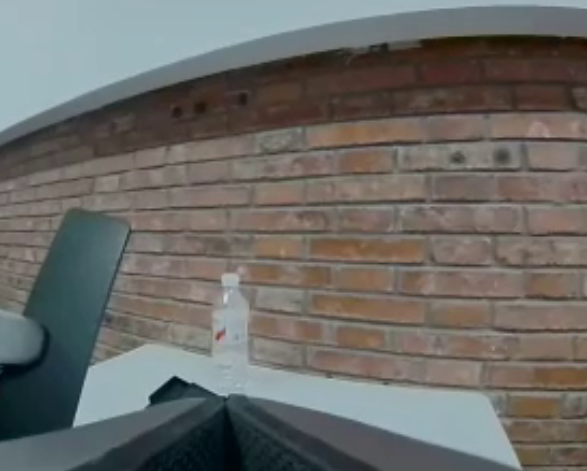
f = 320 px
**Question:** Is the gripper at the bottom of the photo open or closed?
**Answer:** It appears closed.

**Question:** checking depth order, the white table at [396, 411] or the spot at [74, 293] nearer the camera?
**Answer:** the spot at [74, 293]

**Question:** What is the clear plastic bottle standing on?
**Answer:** The clear plastic bottle is standing on a white table.

**Question:** How much distance lies between the spot at [74, 293] and the white table at [396, 411], point to point? A rough figure will do.
**Answer:** 56 centimetres

**Question:** Compare the depth of the spot at pixel [72, 158] and the spot at pixel [252, 444]; which is closer to the camera?
**Answer:** the spot at pixel [252, 444]

**Question:** What depth does the camera see the spot at pixel [450, 248] at? A rough figure will do.
**Answer:** 62 centimetres

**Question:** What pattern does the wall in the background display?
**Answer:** The wall displays rows of reddish-brown and orange bricks separated by mortar lines.

